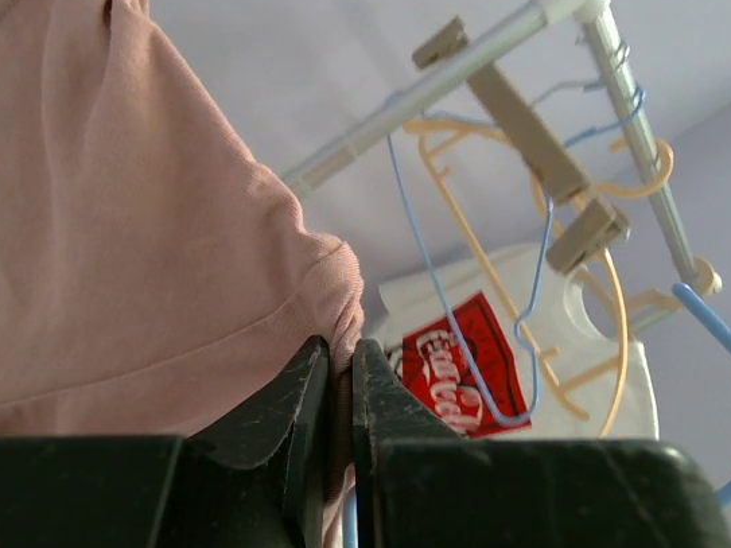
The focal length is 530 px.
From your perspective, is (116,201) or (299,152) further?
(299,152)

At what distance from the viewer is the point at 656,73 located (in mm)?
757

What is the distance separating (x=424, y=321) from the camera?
871 millimetres

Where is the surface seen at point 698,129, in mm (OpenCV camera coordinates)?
(543, -235, 861)

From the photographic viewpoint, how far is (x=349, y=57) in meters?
0.60

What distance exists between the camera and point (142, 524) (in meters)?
0.03

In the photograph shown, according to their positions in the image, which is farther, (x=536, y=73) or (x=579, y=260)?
(x=536, y=73)

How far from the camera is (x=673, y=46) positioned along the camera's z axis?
2.386 feet

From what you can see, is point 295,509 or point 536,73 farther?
point 536,73

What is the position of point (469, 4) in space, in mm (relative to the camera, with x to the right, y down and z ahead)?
(116, -302, 597)

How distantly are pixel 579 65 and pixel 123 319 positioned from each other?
2.344 ft

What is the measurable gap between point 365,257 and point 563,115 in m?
0.37

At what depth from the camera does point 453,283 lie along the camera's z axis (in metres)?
0.87

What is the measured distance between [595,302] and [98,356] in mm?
701

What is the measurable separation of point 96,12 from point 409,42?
0.51m

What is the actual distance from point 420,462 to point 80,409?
168 mm

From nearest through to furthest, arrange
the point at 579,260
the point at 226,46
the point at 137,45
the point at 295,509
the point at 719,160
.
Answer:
the point at 295,509
the point at 137,45
the point at 579,260
the point at 226,46
the point at 719,160

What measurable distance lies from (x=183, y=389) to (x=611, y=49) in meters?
0.39

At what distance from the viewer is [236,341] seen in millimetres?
152

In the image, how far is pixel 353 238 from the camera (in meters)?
0.84

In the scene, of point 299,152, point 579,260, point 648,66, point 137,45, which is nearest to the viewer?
point 137,45

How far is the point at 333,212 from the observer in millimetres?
779

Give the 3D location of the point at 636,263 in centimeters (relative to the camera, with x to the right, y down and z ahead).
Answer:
(42.9, -1.7, 83.2)
